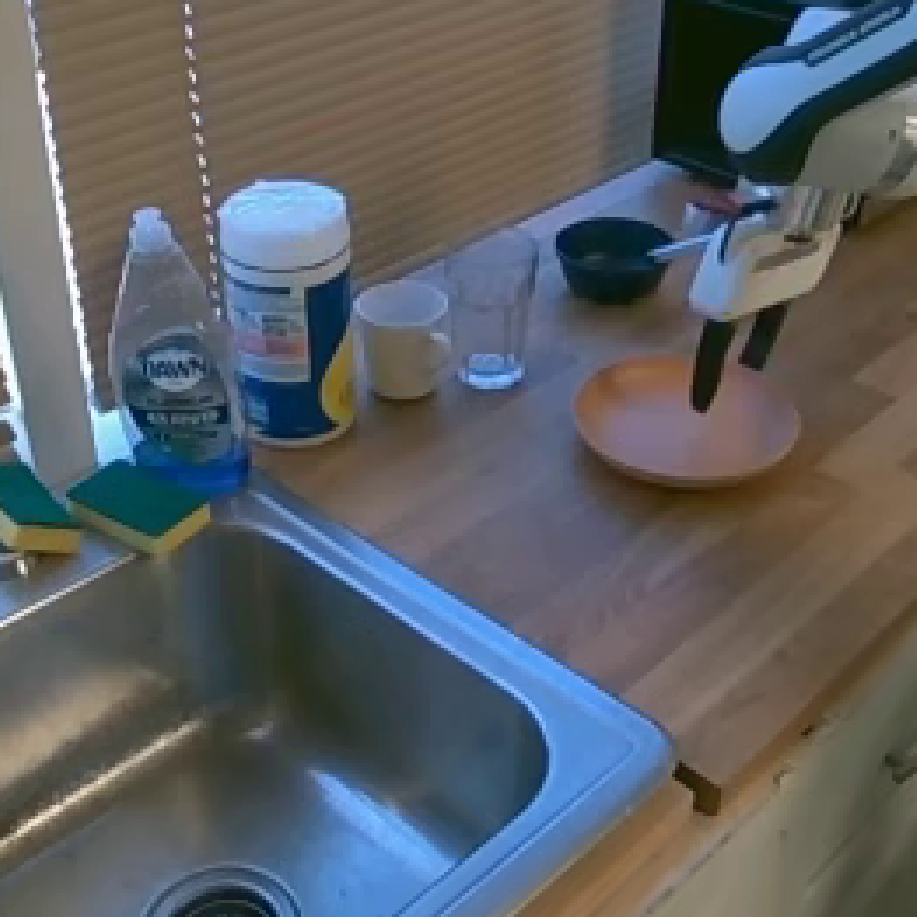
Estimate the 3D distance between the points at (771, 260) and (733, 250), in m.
0.071
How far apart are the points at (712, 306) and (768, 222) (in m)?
0.090
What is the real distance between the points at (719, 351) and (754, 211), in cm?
12.5
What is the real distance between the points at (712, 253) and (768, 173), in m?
0.120
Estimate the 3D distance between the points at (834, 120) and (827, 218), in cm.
19.2
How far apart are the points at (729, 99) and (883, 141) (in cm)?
11.4
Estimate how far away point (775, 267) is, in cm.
117.8
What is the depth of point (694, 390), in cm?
121.4
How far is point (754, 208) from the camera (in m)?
1.130
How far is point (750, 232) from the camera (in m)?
1.120
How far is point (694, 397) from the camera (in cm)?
121.7
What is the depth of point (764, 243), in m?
1.138
